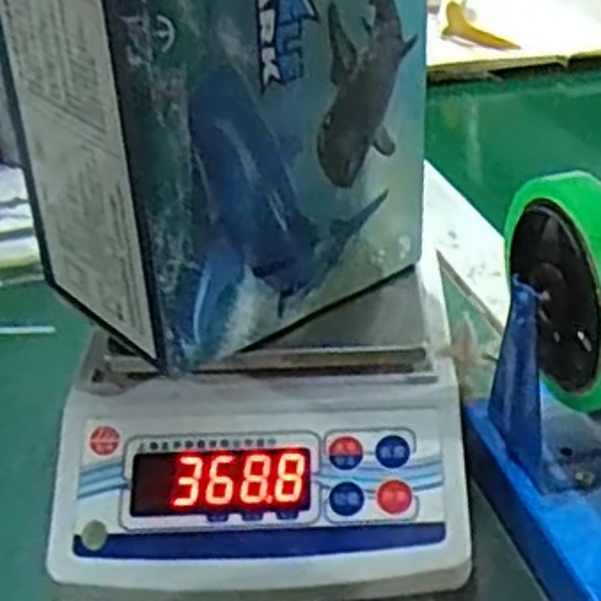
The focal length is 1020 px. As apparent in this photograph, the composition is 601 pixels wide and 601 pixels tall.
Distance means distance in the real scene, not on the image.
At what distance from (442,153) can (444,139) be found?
0.016 m

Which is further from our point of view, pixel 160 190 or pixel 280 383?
pixel 280 383

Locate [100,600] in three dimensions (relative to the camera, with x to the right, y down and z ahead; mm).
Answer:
(-79, 119, 414)

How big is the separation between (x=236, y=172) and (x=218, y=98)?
0.104 feet

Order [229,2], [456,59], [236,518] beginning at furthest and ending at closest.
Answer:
[456,59], [236,518], [229,2]

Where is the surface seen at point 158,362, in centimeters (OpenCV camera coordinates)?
(-5.8, 2.6, 43.1)

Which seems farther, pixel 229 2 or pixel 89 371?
pixel 89 371

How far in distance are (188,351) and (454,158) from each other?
0.661 m

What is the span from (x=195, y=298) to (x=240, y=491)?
8.3 cm

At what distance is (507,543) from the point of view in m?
0.438

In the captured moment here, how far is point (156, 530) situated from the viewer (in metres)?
0.421

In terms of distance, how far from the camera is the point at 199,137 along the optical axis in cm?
38.2

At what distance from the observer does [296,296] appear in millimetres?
454

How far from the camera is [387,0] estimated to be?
1.367 ft

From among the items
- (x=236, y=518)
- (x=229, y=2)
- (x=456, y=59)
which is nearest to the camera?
(x=229, y=2)

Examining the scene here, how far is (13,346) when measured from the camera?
0.586m

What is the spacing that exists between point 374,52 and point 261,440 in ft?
0.557

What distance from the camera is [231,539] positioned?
0.418 m

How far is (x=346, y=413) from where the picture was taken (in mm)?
435

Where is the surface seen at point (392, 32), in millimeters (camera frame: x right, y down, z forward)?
(39, -112, 427)

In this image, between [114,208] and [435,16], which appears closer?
[114,208]

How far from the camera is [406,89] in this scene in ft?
1.468

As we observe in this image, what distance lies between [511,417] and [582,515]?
0.165 ft
